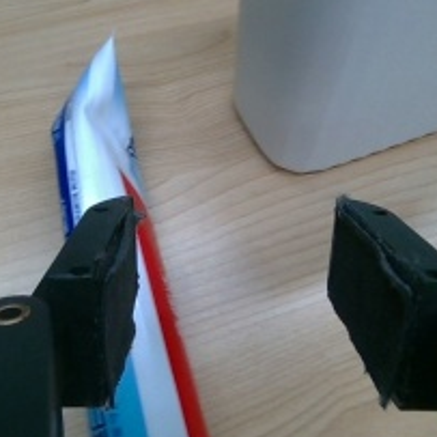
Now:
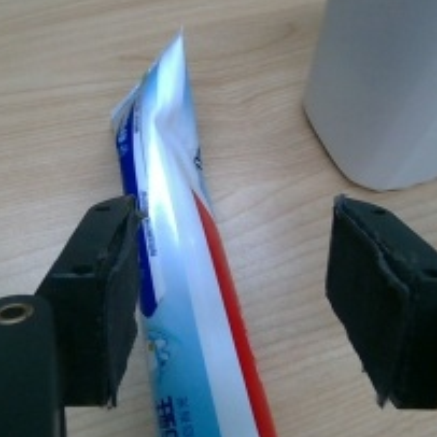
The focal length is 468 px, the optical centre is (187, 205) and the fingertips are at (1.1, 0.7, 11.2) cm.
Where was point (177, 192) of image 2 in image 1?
[108, 179]
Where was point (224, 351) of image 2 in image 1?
[148, 323]
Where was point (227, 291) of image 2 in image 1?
[155, 268]
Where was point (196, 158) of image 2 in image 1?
[130, 148]
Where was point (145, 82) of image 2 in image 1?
[78, 79]
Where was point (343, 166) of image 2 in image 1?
[269, 153]
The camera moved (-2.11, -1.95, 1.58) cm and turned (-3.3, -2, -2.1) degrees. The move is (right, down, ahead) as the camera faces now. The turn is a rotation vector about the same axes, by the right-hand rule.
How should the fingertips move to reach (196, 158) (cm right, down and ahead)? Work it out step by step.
In image 1: (130, 148)
Lens distortion: small
Without the rotation = (130, 148) rotated by (3.3, 2, 2.1) degrees = (149, 119)
Disparity in x = 149 - 196 = -47 px
Pixels from centre = 149 - 187 = -38 px
Depth = (focal length × move right - pixels from centre × move ahead) / disparity = (468 × (-2.11) - (-38) × 1.58) / (-47) = (-987.48 - (-60.04)) / (-47) = -927.44 / (-47) = 19.7 cm
Right of the camera = (x - centre x) × depth / focal length = (196 - 187) × 19.7 / 468 = 0.4 cm
Down from the camera = (y - centre y) × depth / focal length = (158 - 205) × 19.7 / 468 = -2.0 cm
From the fingertips = (right, down, depth) - fingertips = (0.4, -2.0, 19.7) - (1.1, 0.7, 11.2) = (-0.7, -2.7, 8.5) cm
Would closing now pinch that exact spot? no
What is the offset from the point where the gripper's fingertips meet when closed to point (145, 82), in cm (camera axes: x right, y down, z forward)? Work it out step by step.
In image 1: (78, 79)
Lens distortion: small
Without the rotation = (78, 79) rotated by (3.3, 2, 2.1) degrees = (99, 47)
Disparity in x = 99 - 145 = -46 px
Pixels from centre = 99 - 187 = -88 px
Depth = (focal length × move right - pixels from centre × move ahead) / disparity = (468 × (-2.11) - (-88) × 1.58) / (-46) = (-987.48 - (-139.04)) / (-46) = -848.44 / (-46) = 18.4 cm
Right of the camera = (x - centre x) × depth / focal length = (145 - 187) × 18.4 / 468 = -1.7 cm
Down from the camera = (y - centre y) × depth / focal length = (82 - 205) × 18.4 / 468 = -4.8 cm
From the fingertips = (right, down, depth) - fingertips = (-1.7, -4.8, 18.4) - (1.1, 0.7, 11.2) = (-2.8, -5.5, 7.2) cm
Would closing now pinch that exact spot? no
